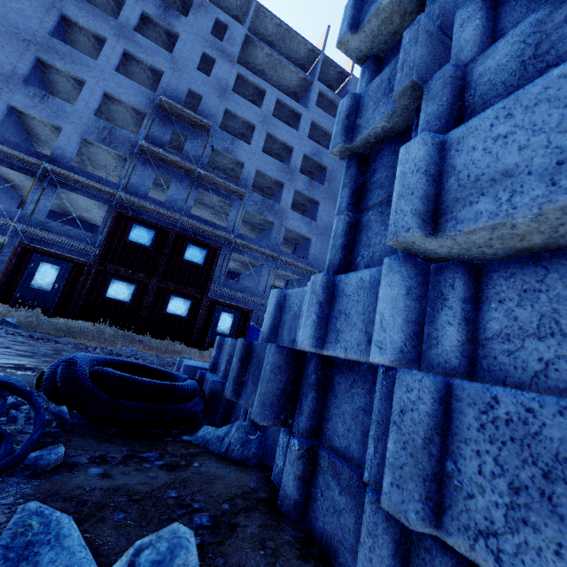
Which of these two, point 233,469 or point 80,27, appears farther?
point 80,27

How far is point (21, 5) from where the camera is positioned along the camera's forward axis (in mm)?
18500

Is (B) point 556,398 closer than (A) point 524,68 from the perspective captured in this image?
Yes

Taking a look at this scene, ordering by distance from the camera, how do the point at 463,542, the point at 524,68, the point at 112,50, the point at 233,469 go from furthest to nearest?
the point at 112,50, the point at 233,469, the point at 524,68, the point at 463,542

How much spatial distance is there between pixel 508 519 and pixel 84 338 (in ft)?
25.6

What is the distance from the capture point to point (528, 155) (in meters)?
0.68

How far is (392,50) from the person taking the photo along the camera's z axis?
67.4 inches

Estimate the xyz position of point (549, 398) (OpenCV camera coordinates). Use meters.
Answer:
(0.56, 0.24, 0.59)

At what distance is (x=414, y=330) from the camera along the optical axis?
933 millimetres

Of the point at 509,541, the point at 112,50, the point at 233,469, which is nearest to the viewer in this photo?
the point at 509,541

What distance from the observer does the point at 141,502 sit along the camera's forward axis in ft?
3.61

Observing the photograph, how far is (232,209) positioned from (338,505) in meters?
23.9

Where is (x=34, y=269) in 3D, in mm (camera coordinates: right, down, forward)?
(-9635, -531, 10953)

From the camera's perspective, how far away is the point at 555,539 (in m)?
0.53

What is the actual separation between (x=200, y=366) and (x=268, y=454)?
6.06 feet

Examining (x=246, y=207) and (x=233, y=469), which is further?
(x=246, y=207)

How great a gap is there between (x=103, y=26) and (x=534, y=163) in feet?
99.9

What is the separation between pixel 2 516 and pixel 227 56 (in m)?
32.1

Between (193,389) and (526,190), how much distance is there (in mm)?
2143

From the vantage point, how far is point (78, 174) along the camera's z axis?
18.8 metres

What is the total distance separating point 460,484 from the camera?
69 cm

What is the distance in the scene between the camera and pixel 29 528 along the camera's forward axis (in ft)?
2.40

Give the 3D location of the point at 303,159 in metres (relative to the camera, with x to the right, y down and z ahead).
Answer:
(2.05, -12.79, 29.12)
